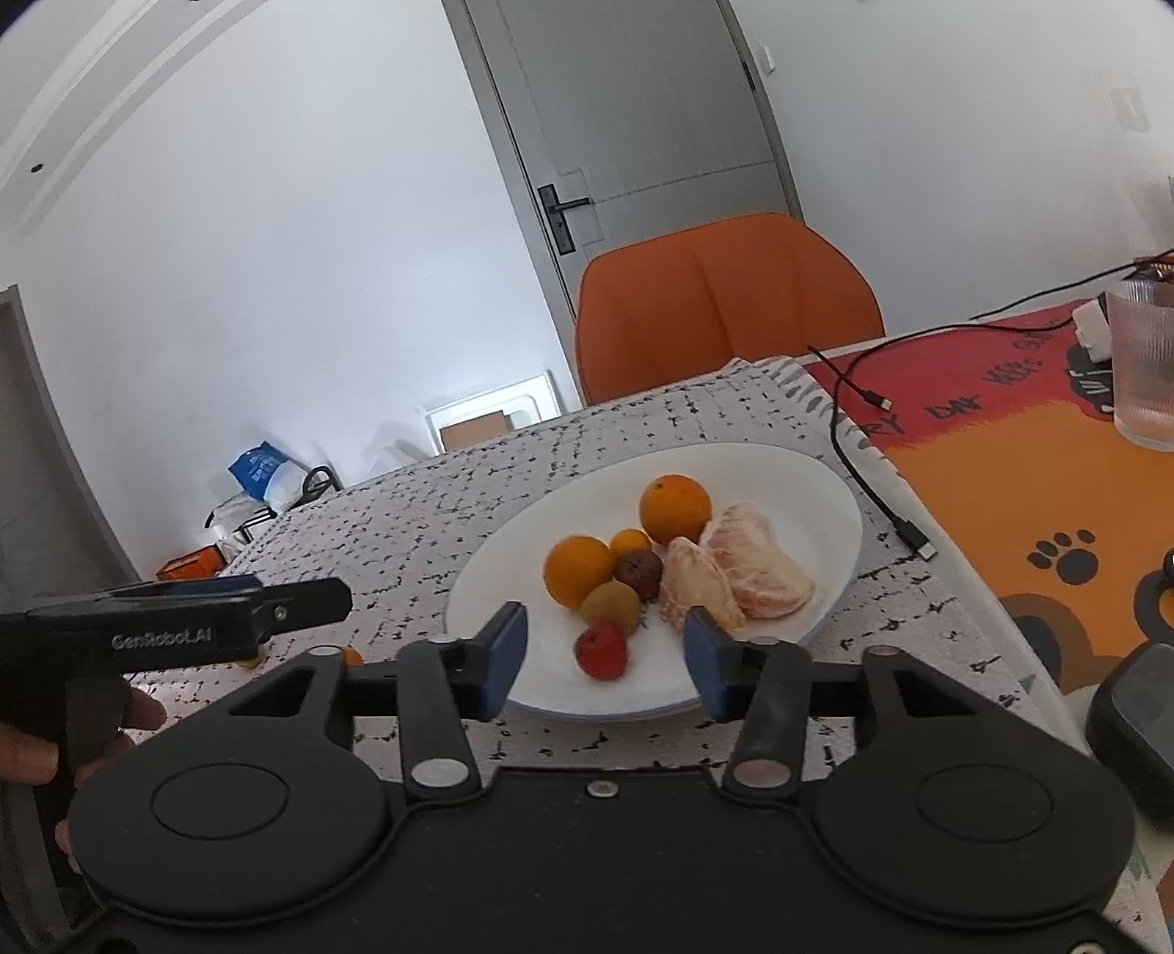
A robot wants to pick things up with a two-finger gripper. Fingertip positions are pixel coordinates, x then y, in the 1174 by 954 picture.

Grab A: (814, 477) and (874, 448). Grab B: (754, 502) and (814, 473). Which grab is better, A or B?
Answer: A

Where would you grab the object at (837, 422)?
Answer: [[825, 470], [864, 454]]

